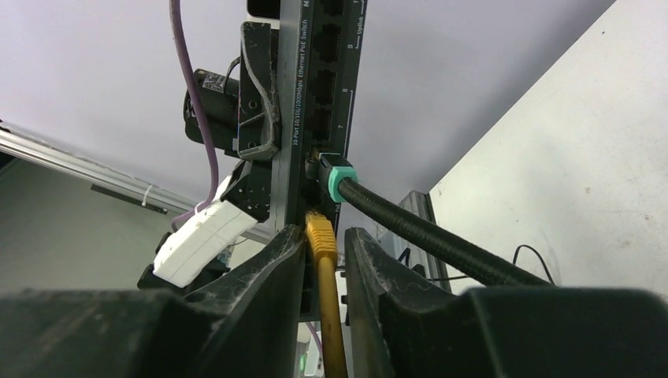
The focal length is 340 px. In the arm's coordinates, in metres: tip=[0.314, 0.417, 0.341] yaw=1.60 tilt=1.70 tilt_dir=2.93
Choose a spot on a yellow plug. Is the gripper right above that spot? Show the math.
Yellow plug: pixel (321, 236)
Where the gripper would land: (324, 230)
Error right in the image ~ 0.011 m
Error up in the image ~ -0.018 m
Image right, in the arm's axes = (cos(yaw), sin(yaw)) = (cos(1.60), sin(1.60)) = (-0.029, 1.000)
Image up, in the arm's axes = (-sin(yaw), cos(yaw)) = (-1.000, -0.029)
Move = error right * image right + error up * image up = 0.011 * (-0.029, 1.000) + (-0.018) * (-1.000, -0.029) = (0.018, 0.012) m
Target = tip + move = (0.314, 0.417) + (0.018, 0.012) = (0.332, 0.429) m
Distance to move = sqrt(0.018**2 + 0.012**2) = 0.022 m
Lined up (within 0.02 m)? 0.022 >= 0.02, so no
